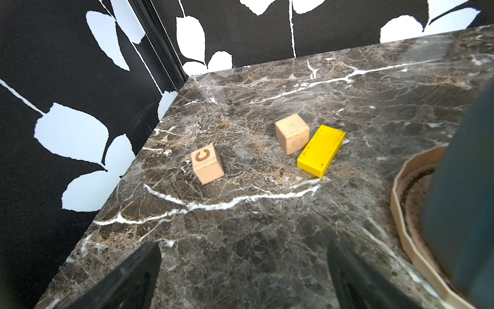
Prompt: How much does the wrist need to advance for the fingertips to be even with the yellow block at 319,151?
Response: About 10 centimetres.

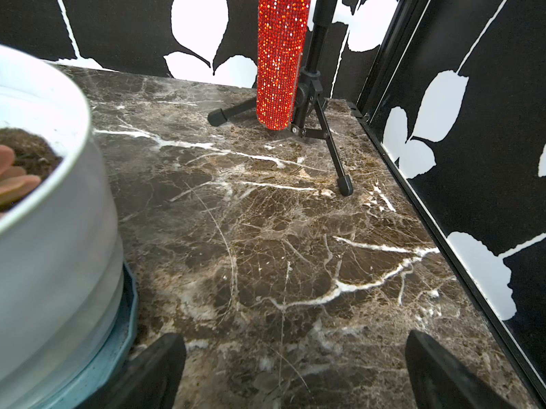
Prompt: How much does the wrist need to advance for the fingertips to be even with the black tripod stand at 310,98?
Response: About 22 centimetres.

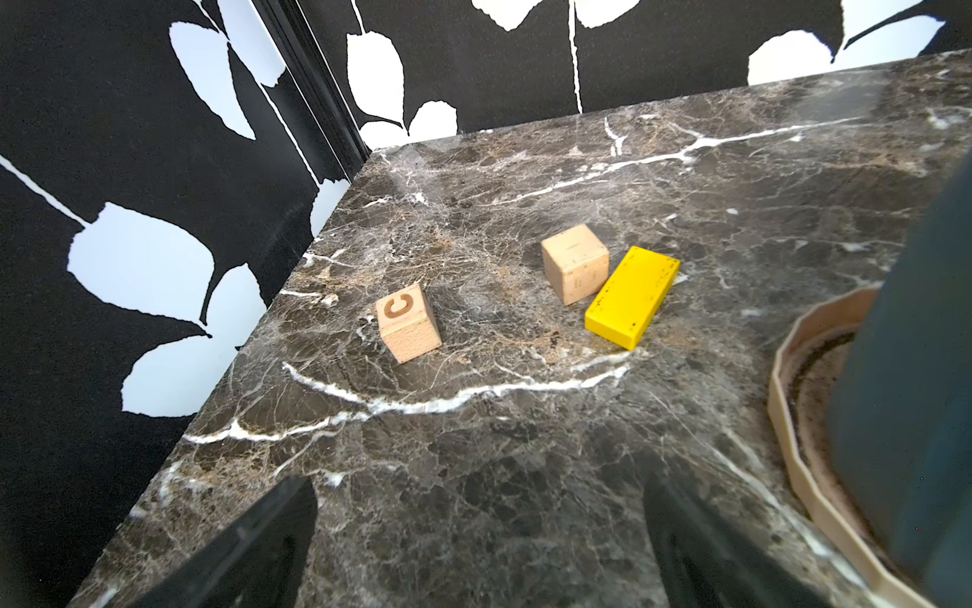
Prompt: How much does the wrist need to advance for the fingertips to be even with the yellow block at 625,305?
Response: About 10 centimetres.

